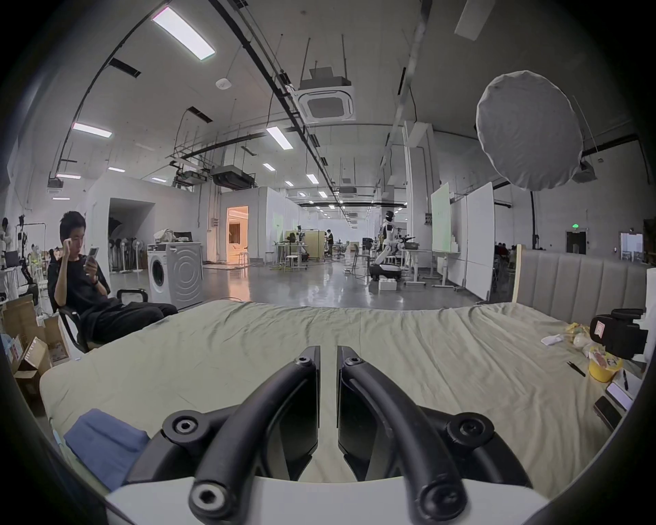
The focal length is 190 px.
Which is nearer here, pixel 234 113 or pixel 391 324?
pixel 391 324

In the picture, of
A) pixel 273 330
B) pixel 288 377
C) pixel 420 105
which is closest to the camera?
pixel 288 377

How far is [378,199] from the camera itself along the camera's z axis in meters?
7.618

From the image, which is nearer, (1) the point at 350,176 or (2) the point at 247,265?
(2) the point at 247,265

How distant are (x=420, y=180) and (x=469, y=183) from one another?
314.4 cm

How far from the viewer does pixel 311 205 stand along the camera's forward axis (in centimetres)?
754.1

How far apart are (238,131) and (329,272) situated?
5.465 m

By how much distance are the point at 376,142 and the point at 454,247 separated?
5.085 meters

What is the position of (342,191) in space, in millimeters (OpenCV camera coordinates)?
(611, -2974, 7728)

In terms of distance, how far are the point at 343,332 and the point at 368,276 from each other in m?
4.193

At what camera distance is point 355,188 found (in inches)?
302.33

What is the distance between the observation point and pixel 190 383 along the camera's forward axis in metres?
0.345

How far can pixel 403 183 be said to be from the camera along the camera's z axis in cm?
656.5

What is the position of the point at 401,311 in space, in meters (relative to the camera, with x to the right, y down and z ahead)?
(0.378, 0.248, 0.938)

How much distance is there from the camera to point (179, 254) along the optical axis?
190.3 cm

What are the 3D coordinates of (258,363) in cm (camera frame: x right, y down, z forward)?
(-20.2, 28.7, 49.1)

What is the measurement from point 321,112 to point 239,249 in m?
5.983

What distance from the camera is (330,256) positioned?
7.402m

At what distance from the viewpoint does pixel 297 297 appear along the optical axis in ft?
10.215

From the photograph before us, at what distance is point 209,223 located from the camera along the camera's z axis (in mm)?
6519

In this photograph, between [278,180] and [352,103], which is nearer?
[352,103]

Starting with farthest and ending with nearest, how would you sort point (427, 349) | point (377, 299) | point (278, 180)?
point (278, 180) → point (377, 299) → point (427, 349)

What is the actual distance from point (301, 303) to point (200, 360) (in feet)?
7.845
